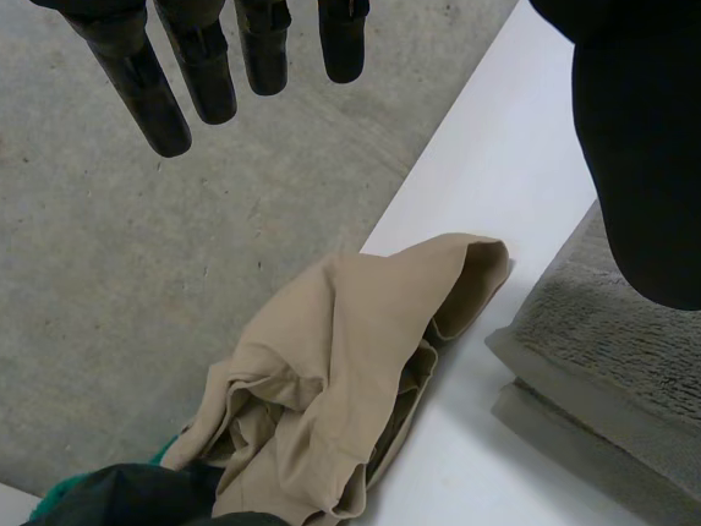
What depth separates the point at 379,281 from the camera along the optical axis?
350mm

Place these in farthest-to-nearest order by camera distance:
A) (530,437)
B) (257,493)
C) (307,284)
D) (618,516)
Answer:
(307,284)
(257,493)
(530,437)
(618,516)

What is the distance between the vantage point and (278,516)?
331 mm

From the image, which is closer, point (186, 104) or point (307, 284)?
point (307, 284)

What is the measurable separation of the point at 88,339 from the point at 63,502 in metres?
0.262

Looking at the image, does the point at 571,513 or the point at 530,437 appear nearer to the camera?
the point at 571,513

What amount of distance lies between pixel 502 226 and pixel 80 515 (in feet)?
1.140

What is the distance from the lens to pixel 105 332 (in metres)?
0.562

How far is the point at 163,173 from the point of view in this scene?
1.840 feet

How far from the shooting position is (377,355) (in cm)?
30.7

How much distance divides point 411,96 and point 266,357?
41.7 cm

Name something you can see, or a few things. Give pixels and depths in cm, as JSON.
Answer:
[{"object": "crumpled beige garment", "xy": [334, 368], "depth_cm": 36.6}]

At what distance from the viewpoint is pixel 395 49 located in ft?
2.034

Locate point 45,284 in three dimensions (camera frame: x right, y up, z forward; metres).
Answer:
(-0.341, -0.024, 0.540)

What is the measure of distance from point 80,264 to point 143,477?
0.272 meters

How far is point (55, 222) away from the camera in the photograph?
536 mm

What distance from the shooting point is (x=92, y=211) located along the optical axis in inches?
21.45

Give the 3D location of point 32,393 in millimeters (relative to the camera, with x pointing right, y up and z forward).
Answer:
(-361, -148, 548)
